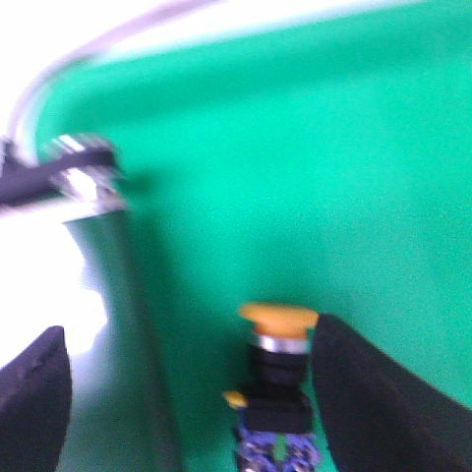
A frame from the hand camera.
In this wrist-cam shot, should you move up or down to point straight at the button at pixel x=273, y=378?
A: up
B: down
B
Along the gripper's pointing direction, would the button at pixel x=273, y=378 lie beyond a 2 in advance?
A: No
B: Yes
B
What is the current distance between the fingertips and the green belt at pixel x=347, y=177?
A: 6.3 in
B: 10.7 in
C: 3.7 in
A
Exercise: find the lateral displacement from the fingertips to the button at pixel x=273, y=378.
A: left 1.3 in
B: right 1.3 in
B
